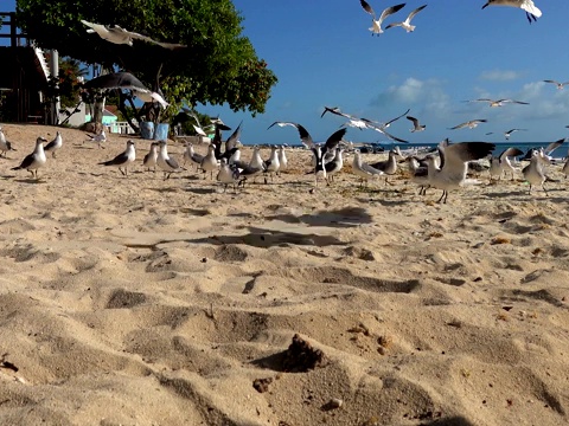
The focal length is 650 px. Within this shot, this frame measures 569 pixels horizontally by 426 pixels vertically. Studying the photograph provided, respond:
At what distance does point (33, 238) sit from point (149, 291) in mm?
2223

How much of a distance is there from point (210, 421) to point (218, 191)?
8117 mm

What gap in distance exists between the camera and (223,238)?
19.8 feet

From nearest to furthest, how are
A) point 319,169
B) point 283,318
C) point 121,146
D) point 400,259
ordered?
point 283,318
point 400,259
point 319,169
point 121,146

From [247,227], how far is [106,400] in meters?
4.38

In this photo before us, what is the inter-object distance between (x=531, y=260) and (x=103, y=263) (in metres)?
3.34

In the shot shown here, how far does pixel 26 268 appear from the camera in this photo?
4.40 m

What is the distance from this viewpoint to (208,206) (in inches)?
331

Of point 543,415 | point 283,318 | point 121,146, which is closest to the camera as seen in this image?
point 543,415

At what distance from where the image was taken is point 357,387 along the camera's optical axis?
2.66 meters

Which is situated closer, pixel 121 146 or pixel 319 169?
pixel 319 169

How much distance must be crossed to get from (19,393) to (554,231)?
5.65 m

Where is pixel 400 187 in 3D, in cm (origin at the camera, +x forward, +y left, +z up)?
(1211, -216, 48)

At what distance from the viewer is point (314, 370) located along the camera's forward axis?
2774 millimetres

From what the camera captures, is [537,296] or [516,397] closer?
[516,397]

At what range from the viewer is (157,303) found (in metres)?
3.58

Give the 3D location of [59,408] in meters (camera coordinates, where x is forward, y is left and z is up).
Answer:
(2.31, 0.80, -0.70)

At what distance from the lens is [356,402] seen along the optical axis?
2.57m

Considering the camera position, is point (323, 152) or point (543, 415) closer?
point (543, 415)

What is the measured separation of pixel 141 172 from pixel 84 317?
10373 mm

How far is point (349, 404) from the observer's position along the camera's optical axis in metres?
2.57

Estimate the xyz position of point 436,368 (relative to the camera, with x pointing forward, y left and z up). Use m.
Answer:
(2.84, -0.67, -0.68)

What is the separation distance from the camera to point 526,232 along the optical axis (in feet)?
22.0
